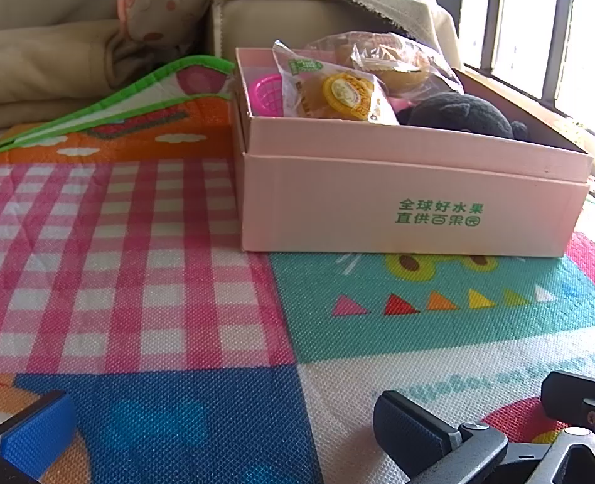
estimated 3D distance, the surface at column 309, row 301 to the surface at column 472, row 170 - 0.104 meters
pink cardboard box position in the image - column 409, row 204
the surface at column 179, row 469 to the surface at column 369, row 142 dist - 0.155 meters
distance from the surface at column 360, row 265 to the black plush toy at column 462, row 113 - 0.114 meters
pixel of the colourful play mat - column 108, row 273
